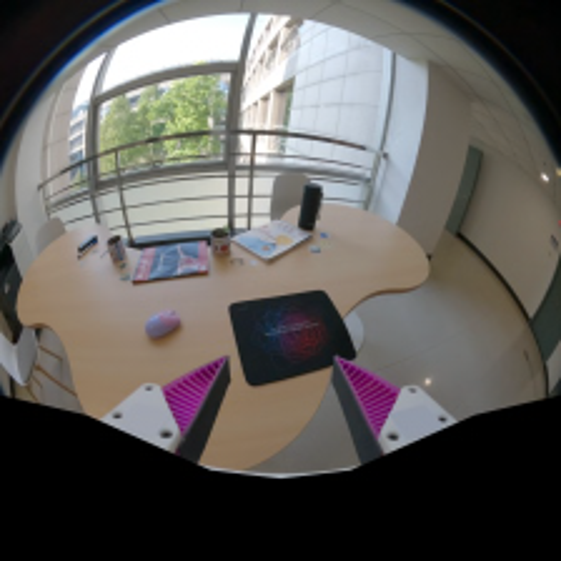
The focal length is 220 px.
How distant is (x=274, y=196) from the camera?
155.5 centimetres

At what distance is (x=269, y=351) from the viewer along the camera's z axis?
498 millimetres

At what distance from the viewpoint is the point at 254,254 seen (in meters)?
0.792

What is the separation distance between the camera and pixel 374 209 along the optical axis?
2237mm

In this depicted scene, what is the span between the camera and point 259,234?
89.4 centimetres

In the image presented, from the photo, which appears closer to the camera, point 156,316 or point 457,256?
point 156,316

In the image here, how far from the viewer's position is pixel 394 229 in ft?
3.879

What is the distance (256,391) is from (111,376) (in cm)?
36.4

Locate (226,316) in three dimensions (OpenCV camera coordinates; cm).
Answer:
(-14.5, 9.9, 56.9)

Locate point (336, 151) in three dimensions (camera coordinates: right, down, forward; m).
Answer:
(0.554, -1.271, 1.855)

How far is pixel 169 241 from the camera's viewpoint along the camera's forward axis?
200.6 cm

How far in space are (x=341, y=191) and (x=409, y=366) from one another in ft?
6.201

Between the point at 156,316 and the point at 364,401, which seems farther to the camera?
the point at 156,316

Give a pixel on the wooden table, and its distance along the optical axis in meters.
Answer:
(101, 296), 0.542 meters

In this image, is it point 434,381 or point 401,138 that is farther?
point 401,138

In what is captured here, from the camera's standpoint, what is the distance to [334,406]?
3.577 ft

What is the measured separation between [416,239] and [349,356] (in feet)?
7.336

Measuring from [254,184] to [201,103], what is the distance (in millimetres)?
959
